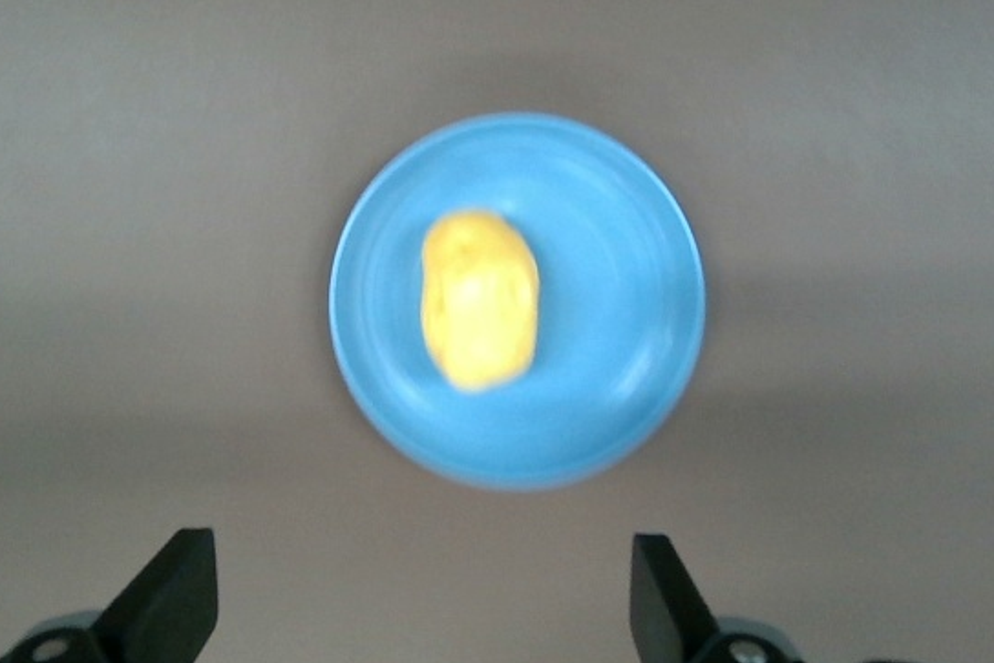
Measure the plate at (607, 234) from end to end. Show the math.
True size ≈ 20.3 cm
Edges: (329, 301), (704, 301)
Apparent size = 704 − 329 = 375 px
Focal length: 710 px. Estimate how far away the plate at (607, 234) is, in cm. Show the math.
Depth = focal length × true size ÷ apparent size = 710 × 20.3 ÷ 375 = 38.4 cm
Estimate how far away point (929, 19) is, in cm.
37.8
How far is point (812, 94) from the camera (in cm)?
38.4
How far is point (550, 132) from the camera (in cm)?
37.5
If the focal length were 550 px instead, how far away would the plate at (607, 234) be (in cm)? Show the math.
Depth = focal length × true size ÷ apparent size = 550 × 20.3 ÷ 375 = 29.8 cm
